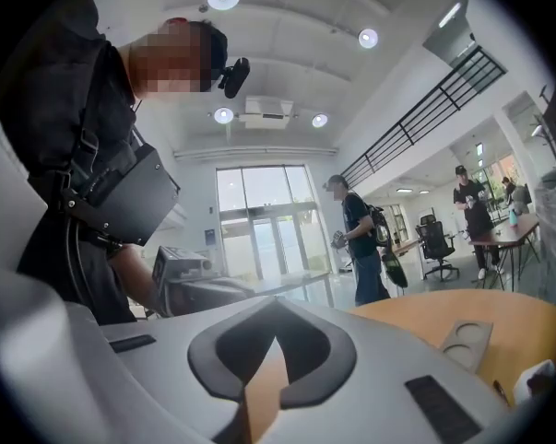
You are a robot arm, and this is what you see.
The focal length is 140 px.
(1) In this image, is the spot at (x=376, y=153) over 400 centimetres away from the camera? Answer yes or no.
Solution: yes
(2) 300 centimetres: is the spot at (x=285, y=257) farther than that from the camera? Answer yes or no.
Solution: yes
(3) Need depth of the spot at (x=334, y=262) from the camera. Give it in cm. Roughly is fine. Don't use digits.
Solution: five hundred ninety-two centimetres
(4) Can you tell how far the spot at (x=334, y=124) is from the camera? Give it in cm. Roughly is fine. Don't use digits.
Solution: six hundred fifty-three centimetres
